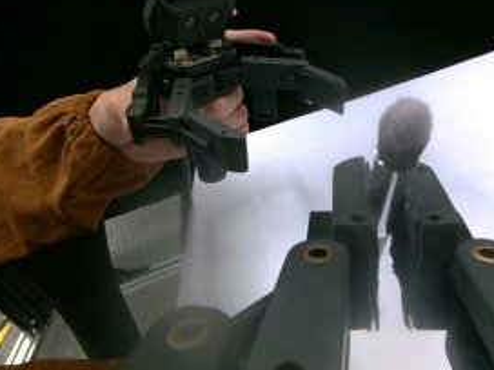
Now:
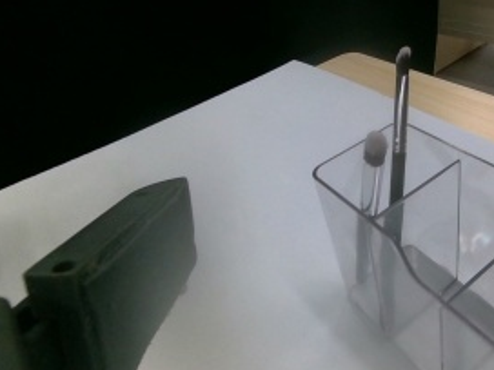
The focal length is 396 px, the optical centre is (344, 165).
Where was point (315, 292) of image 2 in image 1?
out of view
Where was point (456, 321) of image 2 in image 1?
out of view
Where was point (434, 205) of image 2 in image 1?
out of view
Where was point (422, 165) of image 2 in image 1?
out of view
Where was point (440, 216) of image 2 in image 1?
out of view
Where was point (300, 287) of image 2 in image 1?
out of view
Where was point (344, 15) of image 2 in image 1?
out of view
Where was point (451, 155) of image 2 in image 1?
out of view
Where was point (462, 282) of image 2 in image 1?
out of view
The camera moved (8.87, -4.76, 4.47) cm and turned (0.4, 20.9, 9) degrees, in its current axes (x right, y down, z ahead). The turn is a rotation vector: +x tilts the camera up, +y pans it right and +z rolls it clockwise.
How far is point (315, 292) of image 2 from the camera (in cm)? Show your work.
Match in image 1: out of view, so can't triangulate
Depth ≈ 25.6 cm
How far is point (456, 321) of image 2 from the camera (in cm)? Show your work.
Match in image 1: out of view, so can't triangulate
Depth ≈ 14.0 cm
